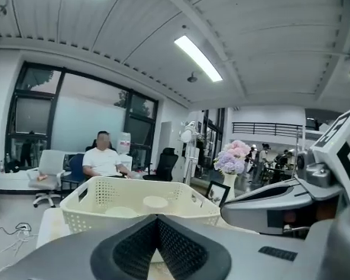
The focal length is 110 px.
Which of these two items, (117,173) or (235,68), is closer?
(117,173)

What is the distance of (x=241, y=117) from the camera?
7.930 meters

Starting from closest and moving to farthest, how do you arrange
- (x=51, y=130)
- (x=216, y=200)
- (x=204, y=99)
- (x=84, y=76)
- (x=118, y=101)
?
(x=216, y=200) → (x=51, y=130) → (x=84, y=76) → (x=118, y=101) → (x=204, y=99)

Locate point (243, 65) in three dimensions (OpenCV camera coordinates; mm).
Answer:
(1370, -1484, 2024)

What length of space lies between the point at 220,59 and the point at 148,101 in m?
2.129

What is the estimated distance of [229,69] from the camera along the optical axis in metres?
2.025

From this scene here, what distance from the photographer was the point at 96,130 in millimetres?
2228

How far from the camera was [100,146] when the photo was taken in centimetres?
147.1

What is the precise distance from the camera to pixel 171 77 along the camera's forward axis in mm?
2787

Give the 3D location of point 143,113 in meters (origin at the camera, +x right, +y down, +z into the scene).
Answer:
(-0.865, -0.752, 3.186)

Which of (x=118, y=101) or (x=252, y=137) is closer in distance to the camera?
(x=118, y=101)

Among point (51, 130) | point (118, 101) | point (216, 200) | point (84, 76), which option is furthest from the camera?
point (118, 101)

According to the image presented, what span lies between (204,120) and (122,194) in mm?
5535

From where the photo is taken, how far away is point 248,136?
7.508 meters

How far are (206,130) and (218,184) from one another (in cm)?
554.3

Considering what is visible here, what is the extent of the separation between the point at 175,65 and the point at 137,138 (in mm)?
2034

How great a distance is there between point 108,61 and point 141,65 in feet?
2.342

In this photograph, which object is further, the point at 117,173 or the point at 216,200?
the point at 117,173

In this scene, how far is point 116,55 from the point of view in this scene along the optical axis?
6.518 feet

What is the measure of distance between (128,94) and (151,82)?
683mm

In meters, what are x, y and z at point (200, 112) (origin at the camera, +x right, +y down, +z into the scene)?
(1.038, -1.132, 4.801)

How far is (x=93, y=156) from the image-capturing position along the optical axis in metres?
1.368

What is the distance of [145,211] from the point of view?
301 mm
